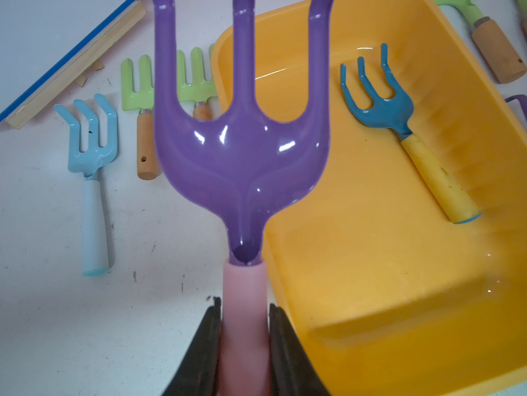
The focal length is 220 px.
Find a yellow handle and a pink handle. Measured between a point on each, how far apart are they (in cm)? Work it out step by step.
Yellow handle: pixel (453, 198), depth: about 22.9 cm
Pink handle: pixel (245, 349), depth: about 8.0 cm
Offset in the image plane: about 22.5 cm
Depth offset = 22.9 - 8.0 = 14.9 cm
Straight-line distance = sqrt(offset in the image plane^2 + depth offset^2) = sqrt(22.5^2 + 14.9^2) = 27.0 cm
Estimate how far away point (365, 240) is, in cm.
24.3
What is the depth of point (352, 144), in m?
0.272
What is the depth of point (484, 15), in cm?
31.2
